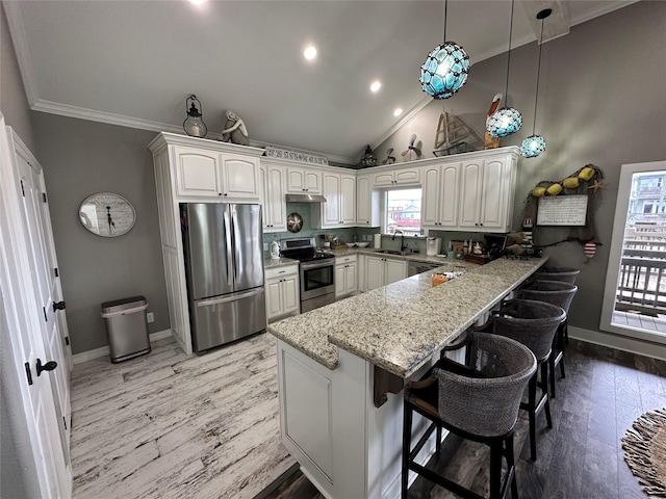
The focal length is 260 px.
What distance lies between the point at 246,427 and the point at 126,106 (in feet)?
11.3

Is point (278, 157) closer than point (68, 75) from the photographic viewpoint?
No

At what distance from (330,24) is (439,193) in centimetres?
259

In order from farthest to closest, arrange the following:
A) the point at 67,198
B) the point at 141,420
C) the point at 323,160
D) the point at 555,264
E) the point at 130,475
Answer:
the point at 323,160, the point at 555,264, the point at 67,198, the point at 141,420, the point at 130,475

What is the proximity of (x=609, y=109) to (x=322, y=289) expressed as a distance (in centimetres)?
428

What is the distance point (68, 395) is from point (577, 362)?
5043 millimetres

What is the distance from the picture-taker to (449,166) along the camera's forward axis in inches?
154

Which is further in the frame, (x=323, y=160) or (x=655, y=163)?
(x=323, y=160)

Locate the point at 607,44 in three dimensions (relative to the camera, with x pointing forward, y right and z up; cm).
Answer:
(298, 311, 233)

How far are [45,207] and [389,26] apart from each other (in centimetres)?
409

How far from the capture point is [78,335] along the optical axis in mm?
2951

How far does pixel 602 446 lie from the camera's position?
1.84m

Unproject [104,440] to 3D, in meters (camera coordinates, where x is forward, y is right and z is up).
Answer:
(1.97, -1.72, -1.43)

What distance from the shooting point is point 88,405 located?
2311 mm

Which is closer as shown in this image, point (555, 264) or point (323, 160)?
point (555, 264)

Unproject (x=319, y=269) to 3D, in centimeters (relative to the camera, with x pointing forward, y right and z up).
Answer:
(432, -21, -33)

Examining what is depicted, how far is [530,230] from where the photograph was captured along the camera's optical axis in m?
3.55

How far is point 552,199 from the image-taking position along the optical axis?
3400mm

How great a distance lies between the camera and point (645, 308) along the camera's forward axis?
3816 millimetres

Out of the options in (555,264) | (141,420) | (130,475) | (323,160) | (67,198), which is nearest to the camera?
(130,475)

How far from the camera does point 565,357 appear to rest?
3.03m

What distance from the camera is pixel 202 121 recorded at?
316 centimetres

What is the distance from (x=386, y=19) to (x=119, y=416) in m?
4.63
